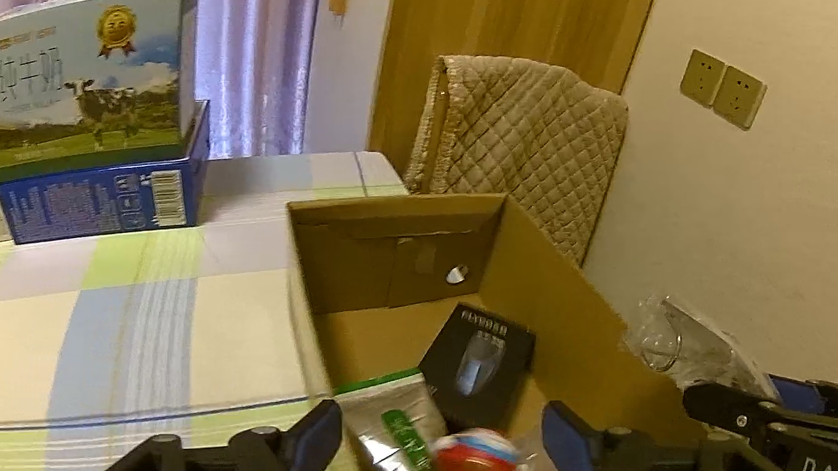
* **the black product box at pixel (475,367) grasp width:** 8.1 centimeters
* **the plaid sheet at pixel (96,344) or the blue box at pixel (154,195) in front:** the plaid sheet
